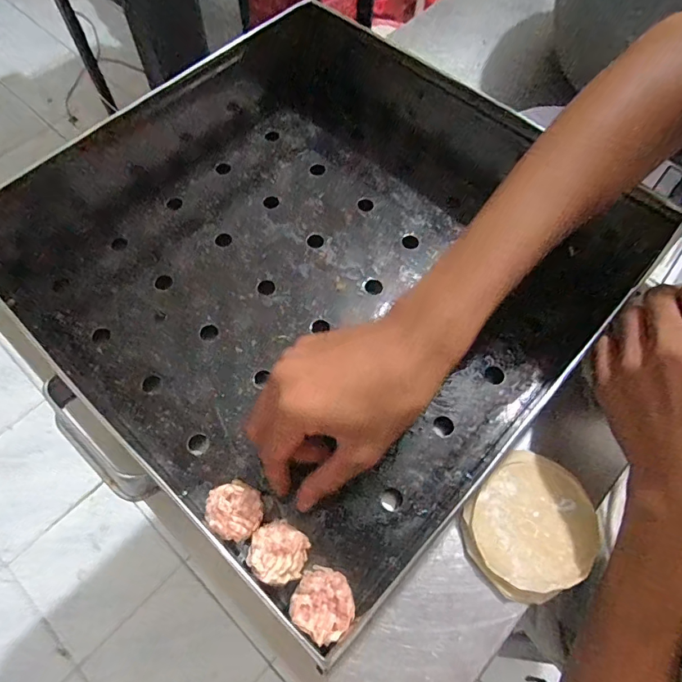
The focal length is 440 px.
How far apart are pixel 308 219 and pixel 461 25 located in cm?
39.6

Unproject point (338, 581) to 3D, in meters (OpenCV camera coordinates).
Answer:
(-0.002, 0.152, 0.268)

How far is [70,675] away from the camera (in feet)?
2.844

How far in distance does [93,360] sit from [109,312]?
0.045 meters

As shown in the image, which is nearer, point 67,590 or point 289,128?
point 289,128

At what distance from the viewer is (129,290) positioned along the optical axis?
0.383 m

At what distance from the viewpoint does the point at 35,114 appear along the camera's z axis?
1624 millimetres

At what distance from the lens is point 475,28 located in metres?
0.616

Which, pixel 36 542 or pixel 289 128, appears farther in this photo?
pixel 36 542

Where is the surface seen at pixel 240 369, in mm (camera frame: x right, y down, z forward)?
(-83, 24, 358)

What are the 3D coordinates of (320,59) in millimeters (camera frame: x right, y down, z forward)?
(-22, -278, 462)

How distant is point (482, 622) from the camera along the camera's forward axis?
30.0 cm

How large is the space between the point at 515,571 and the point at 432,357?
17.6 centimetres

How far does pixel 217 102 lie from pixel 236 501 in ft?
1.381

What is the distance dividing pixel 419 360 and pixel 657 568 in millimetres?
199

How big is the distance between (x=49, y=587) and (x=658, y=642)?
3.860ft

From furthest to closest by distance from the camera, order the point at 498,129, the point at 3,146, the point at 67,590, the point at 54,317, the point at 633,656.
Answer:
1. the point at 3,146
2. the point at 67,590
3. the point at 498,129
4. the point at 54,317
5. the point at 633,656

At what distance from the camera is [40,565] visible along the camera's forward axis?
3.171 ft

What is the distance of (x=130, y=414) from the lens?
0.334 meters

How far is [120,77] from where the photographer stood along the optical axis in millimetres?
1659

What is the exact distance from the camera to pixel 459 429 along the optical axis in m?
0.349

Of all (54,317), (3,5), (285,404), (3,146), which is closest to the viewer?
(285,404)

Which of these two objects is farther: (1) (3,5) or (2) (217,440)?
(1) (3,5)
